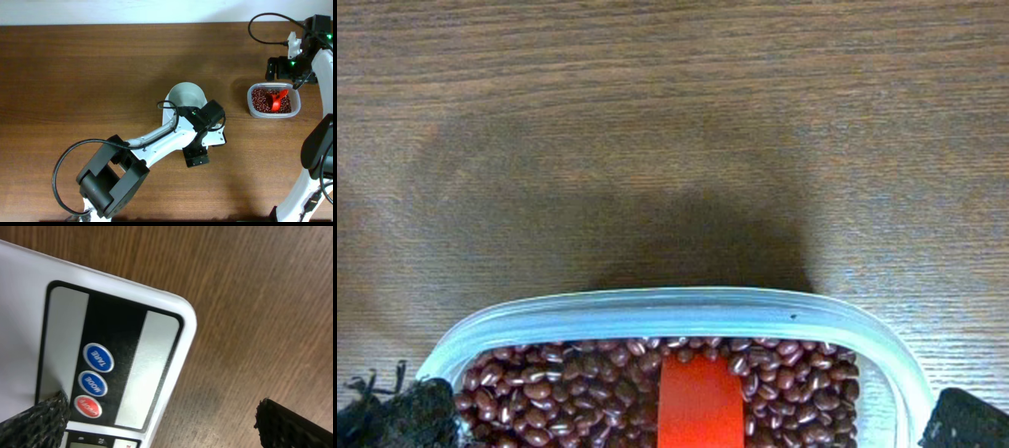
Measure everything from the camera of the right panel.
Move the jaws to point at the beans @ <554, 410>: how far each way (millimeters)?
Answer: 48 millimetres to the left; 52 millimetres down
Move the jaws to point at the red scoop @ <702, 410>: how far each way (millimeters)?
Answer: 1 millimetre to the right; 50 millimetres down
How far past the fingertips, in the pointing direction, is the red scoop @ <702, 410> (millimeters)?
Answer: approx. 50 millimetres
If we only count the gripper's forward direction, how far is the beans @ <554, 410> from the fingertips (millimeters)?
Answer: approx. 51 millimetres
